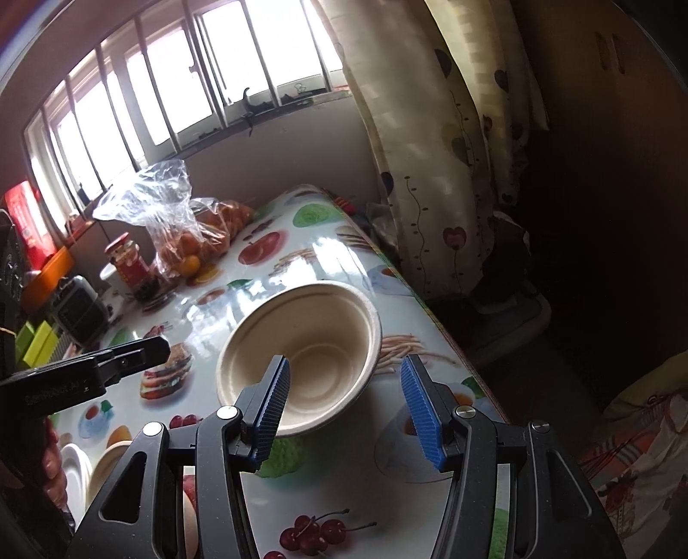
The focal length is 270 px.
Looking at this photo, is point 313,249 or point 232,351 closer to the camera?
point 232,351

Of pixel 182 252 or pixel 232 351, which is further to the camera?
pixel 182 252

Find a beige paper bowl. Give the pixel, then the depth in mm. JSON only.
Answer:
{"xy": [314, 344], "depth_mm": 230}

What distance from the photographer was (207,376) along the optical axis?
0.815 feet

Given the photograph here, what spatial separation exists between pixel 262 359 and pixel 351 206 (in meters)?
0.555

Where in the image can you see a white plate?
(75, 473)

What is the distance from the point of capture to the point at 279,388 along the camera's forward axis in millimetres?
99

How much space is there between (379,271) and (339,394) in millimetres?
147

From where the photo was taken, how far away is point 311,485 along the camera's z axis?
0.147m

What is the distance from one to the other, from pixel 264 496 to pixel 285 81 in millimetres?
799

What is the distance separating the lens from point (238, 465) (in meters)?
0.061

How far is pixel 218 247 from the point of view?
17.18 inches

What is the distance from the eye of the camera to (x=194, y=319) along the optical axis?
0.331m

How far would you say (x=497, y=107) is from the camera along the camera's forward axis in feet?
1.524

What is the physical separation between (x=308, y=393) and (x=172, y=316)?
287 mm

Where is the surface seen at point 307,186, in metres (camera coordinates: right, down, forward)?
(-0.084, -0.246, 0.579)

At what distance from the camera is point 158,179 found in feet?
1.340

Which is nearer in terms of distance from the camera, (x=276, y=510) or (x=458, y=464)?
(x=458, y=464)

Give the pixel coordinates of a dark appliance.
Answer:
(80, 309)

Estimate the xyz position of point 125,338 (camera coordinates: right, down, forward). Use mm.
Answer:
(-388, 81, 349)
